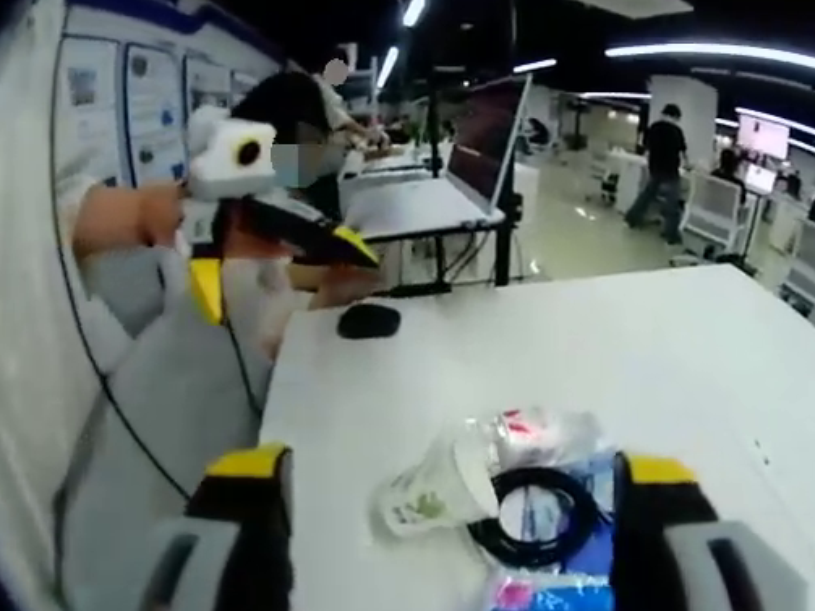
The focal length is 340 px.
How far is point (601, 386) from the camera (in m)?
0.41
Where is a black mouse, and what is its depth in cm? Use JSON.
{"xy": [366, 320], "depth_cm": 52.3}
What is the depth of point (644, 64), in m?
3.69
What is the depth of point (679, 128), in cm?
246.8
